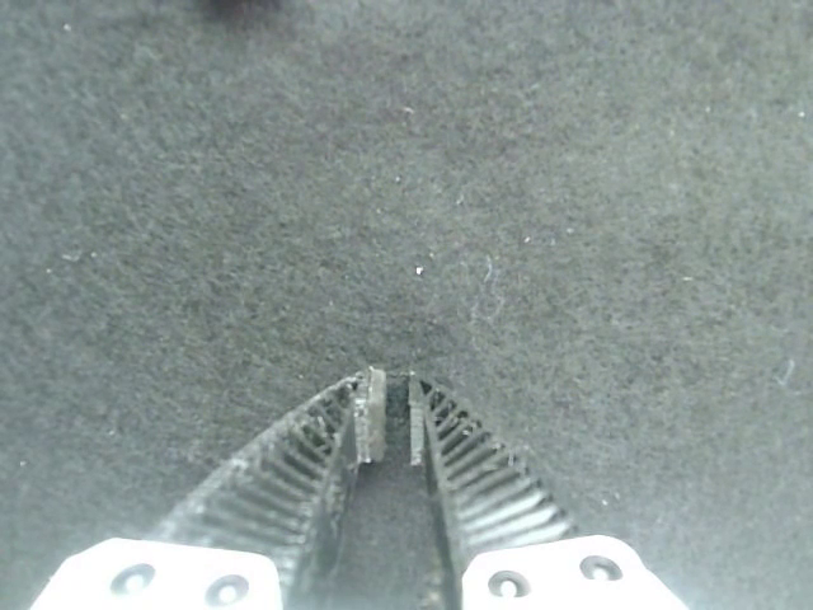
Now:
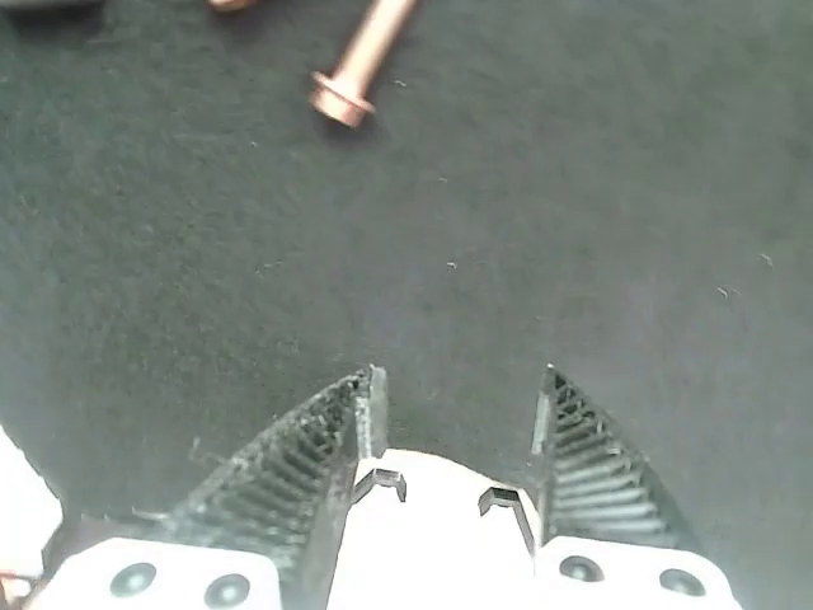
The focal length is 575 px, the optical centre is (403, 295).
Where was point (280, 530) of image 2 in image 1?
moved
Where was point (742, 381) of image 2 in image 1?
out of view
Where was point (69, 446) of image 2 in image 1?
out of view
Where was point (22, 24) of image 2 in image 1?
out of view
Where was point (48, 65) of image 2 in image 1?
out of view
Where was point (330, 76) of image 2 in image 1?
out of view
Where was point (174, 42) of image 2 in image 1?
out of view
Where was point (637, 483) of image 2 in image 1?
on the gripper
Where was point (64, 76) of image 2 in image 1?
out of view
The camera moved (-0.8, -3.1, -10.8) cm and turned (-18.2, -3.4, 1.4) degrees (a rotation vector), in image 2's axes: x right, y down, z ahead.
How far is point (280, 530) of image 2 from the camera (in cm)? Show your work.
Match in image 1: it moved, so can't triangulate
Depth: about 8.6 cm
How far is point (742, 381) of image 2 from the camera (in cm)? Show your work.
Match in image 1: out of view, so can't triangulate
Depth: about 24.0 cm
